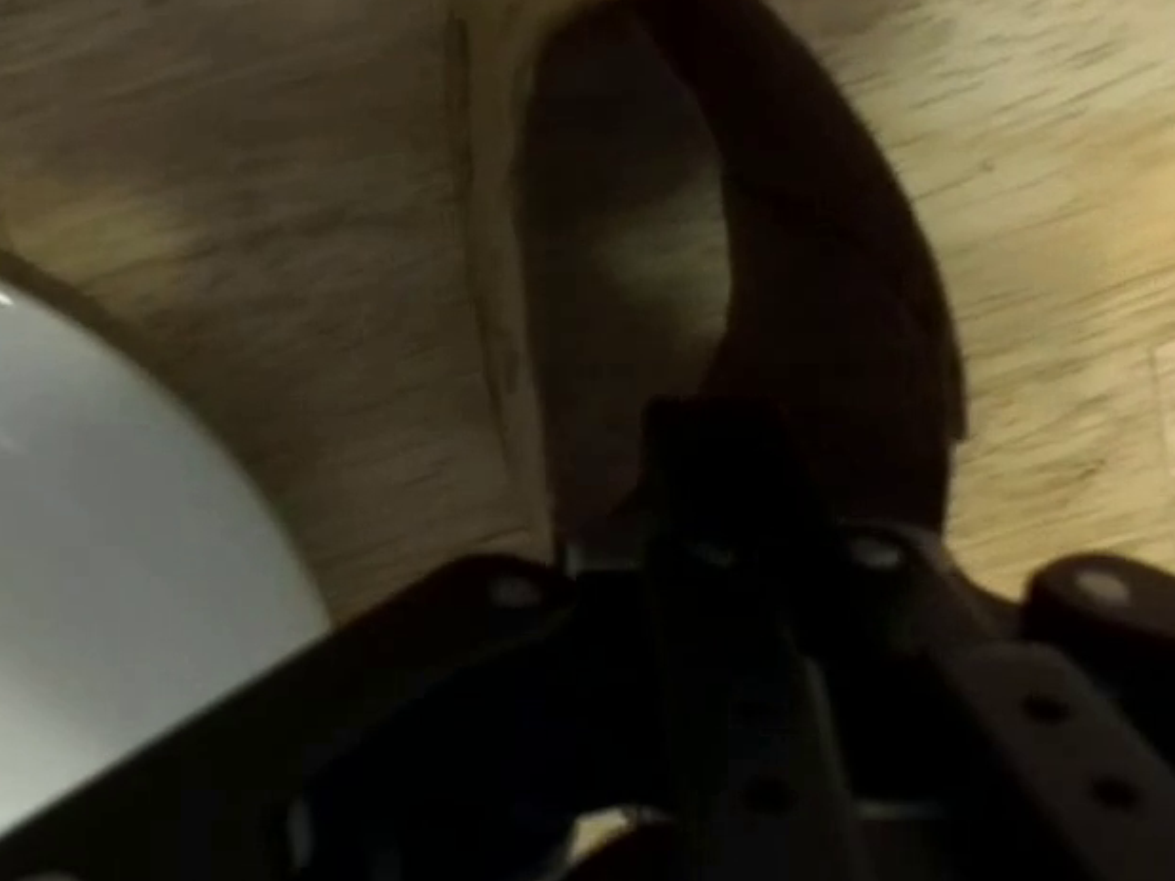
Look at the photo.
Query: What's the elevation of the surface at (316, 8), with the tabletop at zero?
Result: It's 0 mm up.
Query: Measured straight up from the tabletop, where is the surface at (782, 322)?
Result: It's 17 mm up.
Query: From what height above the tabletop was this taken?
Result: The camera is at 181 mm.
